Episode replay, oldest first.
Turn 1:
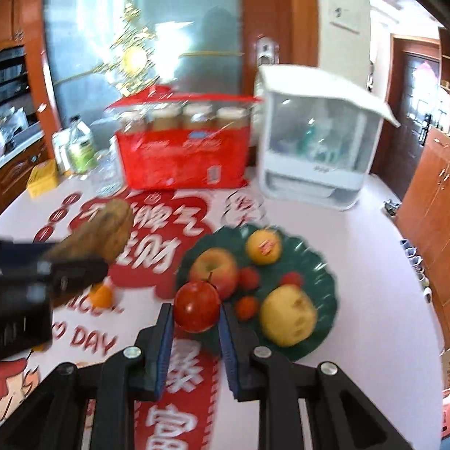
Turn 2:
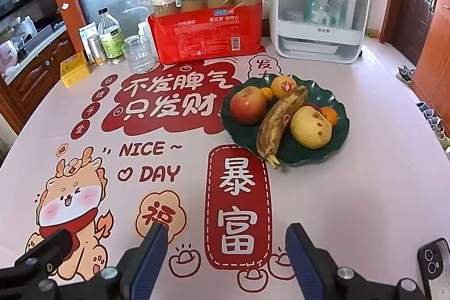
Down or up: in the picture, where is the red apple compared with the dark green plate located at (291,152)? Up.
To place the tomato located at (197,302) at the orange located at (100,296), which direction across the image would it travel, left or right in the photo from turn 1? Left.
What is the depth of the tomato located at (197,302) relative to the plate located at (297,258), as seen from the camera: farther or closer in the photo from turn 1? Closer.
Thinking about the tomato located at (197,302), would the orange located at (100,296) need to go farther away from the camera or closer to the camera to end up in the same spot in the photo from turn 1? Closer.
